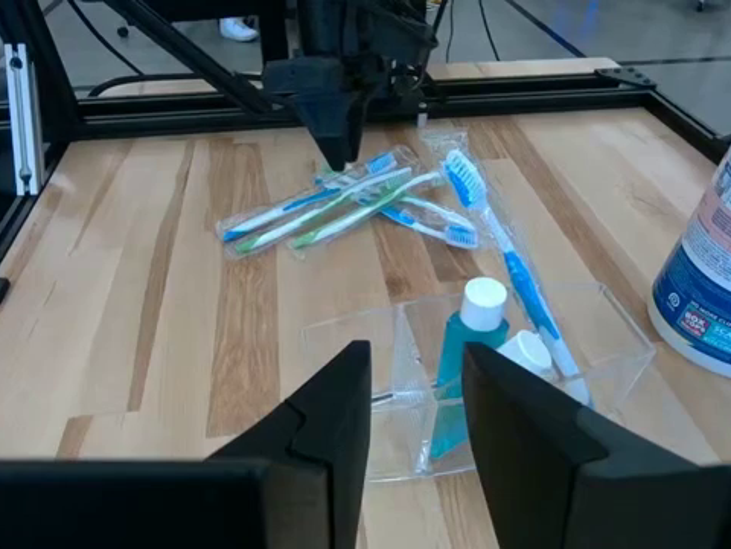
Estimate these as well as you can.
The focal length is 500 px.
Distance from the point at (122, 441) to the point at (529, 220), in inches? 15
Estimate depth: the point at (122, 441). Use inches. 12
The point at (232, 221): less than 10 in from camera? Yes or no? No
If I'm looking through this camera, how far away is the point at (657, 258), in inches? 17
I need to know: is the point at (495, 316) nearer the camera than the point at (725, 441) is? Yes or no? Yes
I need to know if the point at (529, 220) is closer than 43 in to the camera. Yes or no? Yes
Based on this photo, what's the distance between the point at (232, 221) and the point at (725, 441), in inches? 16
